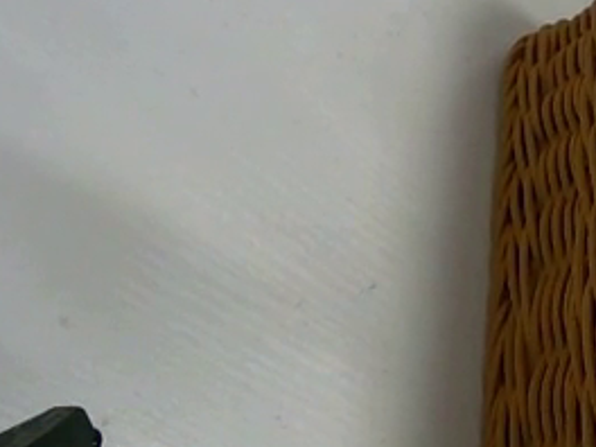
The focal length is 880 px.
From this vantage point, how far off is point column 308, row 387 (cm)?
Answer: Looks like 24.1 cm.
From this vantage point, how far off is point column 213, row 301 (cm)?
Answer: Looks like 23.6 cm.
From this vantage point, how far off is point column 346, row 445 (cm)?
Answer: Looks like 24.0 cm.
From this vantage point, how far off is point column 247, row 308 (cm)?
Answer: Looks like 24.0 cm.
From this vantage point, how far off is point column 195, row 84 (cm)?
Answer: Looks like 26.0 cm.
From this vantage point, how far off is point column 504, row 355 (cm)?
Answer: Looks like 27.3 cm.
